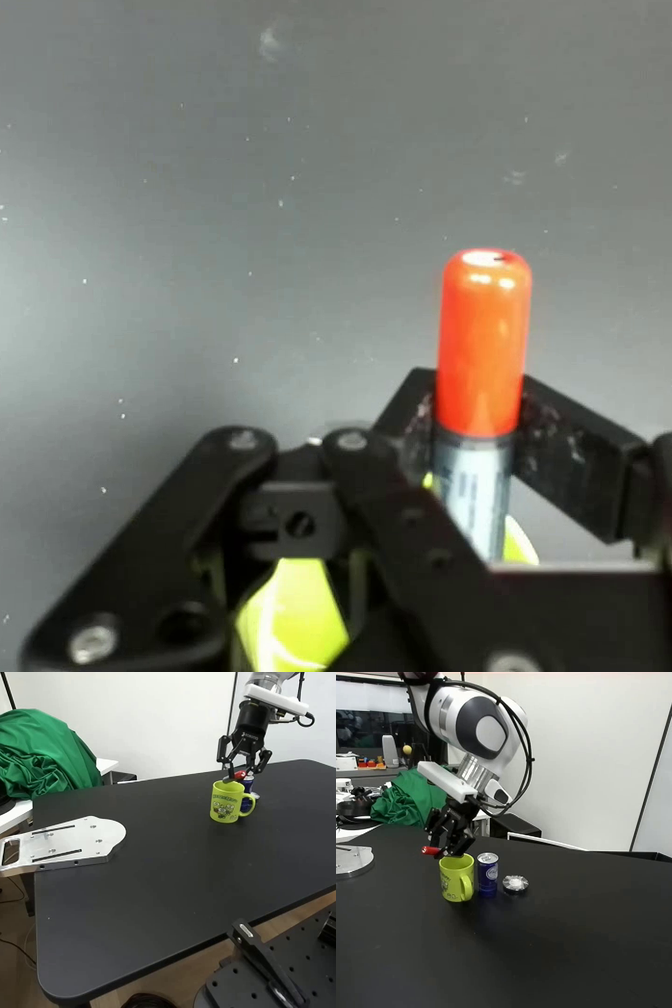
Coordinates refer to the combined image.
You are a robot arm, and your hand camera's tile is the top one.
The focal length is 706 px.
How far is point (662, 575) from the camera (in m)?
0.09
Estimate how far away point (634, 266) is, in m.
0.35
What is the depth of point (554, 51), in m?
0.35
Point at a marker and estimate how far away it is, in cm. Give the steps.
Position in the image: (484, 355)
Opposite edges: (435, 401), (519, 408)
Span in pixels = sqrt((519 - 435)^2 + (408 - 401)^2) = 84 px
Real span ≈ 1.7 cm
Distance = focal length * real span / span in pixels = 706 * 1.7 / 84 = 14.3 cm
